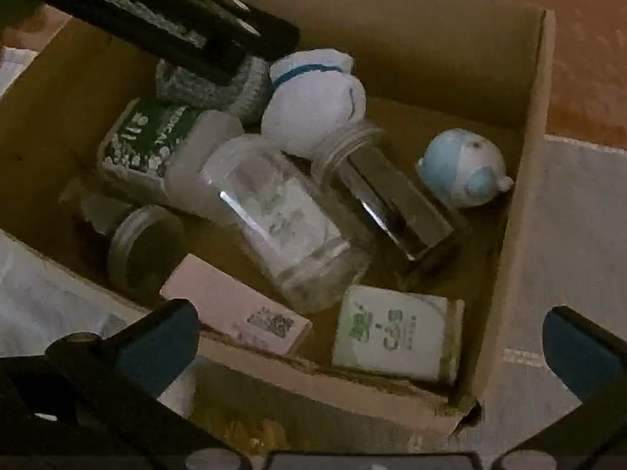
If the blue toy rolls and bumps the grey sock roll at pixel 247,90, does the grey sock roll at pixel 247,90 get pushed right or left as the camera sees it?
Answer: left
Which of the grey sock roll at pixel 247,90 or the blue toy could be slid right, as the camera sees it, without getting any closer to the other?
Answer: the blue toy
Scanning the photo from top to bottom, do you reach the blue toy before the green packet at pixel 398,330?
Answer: yes
